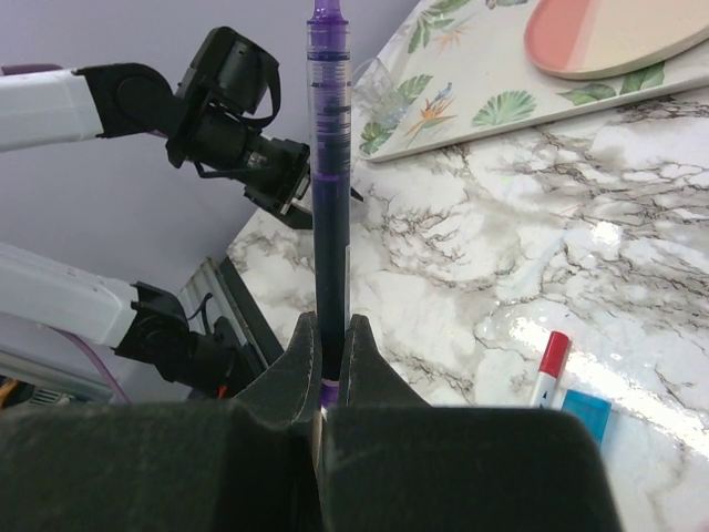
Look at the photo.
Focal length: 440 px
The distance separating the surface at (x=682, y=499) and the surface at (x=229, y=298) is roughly 0.571 m.
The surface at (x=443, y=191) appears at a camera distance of 0.457 m.
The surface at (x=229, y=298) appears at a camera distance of 0.658 m.
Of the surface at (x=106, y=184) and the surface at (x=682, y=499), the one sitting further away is the surface at (x=106, y=184).
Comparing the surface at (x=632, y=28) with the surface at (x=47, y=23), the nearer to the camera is the surface at (x=632, y=28).
